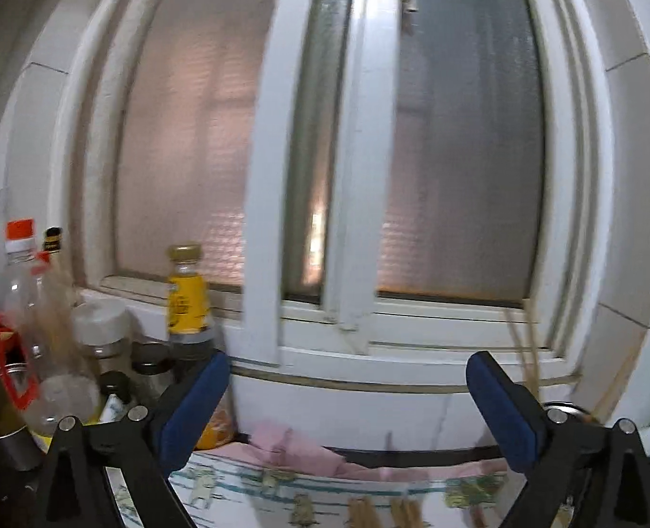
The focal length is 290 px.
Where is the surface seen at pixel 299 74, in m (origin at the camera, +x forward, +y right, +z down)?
(0.254, -0.029, -0.194)

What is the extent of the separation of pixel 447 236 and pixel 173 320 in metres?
0.329

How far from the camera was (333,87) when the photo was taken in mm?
285

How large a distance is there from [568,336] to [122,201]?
2.152ft

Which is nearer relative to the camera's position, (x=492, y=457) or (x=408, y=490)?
(x=408, y=490)

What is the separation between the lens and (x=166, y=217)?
34.6 centimetres

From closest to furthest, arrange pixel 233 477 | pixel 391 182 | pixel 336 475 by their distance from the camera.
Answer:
pixel 233 477, pixel 336 475, pixel 391 182

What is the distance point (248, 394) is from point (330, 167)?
27.1cm

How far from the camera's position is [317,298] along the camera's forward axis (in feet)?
1.091

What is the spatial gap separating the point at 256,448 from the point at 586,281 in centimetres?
44.9

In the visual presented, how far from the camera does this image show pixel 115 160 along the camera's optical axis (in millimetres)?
331

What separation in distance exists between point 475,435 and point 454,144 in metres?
0.376

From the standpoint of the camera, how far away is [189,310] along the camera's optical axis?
24.2 centimetres

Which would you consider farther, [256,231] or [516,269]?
[516,269]

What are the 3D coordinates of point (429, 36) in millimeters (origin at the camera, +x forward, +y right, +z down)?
(299, 139, -320)

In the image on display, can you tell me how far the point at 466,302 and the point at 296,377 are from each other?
24.4 centimetres

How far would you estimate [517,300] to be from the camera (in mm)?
355

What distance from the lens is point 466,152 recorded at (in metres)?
0.328

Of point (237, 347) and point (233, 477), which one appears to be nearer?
point (233, 477)

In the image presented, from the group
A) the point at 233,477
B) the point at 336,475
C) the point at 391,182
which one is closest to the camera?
the point at 233,477

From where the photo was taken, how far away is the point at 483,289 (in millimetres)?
359

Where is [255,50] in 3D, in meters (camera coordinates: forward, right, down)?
(0.294, -0.095, -0.272)

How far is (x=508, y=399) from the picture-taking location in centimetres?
6.6
